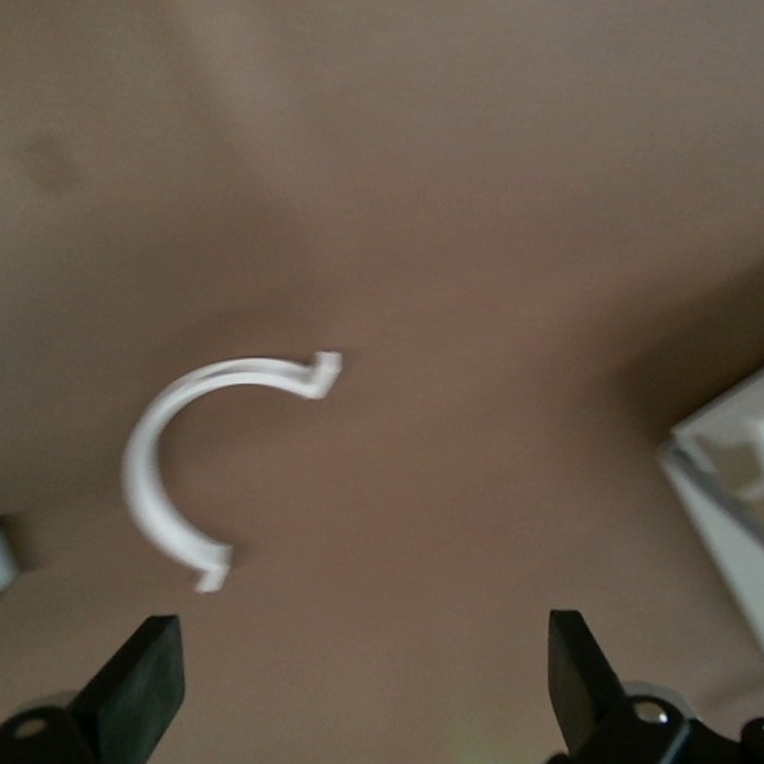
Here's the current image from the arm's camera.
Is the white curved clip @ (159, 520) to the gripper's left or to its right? It's left for the white curved clip @ (159, 520).
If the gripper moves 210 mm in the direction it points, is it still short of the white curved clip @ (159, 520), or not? yes
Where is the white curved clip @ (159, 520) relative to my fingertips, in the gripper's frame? The gripper should go 164 mm left, 52 mm down and 263 mm forward.
